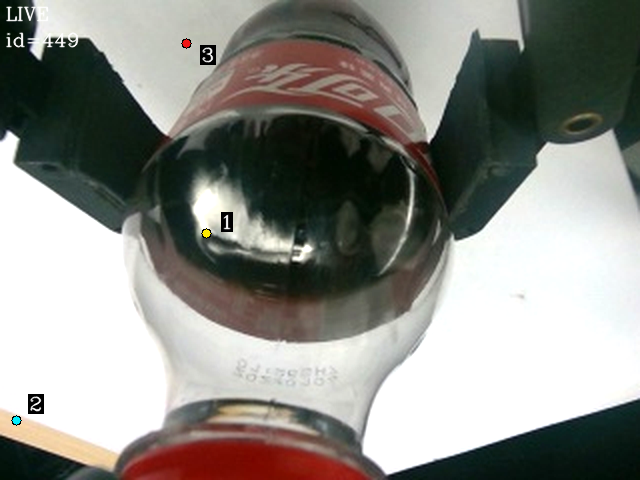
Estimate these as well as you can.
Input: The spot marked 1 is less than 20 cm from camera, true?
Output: Yes
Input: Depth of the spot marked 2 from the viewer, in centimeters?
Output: 41.2 cm
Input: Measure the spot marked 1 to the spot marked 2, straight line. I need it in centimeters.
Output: 46.2 cm
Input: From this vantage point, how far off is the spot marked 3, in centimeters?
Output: 18.1 cm
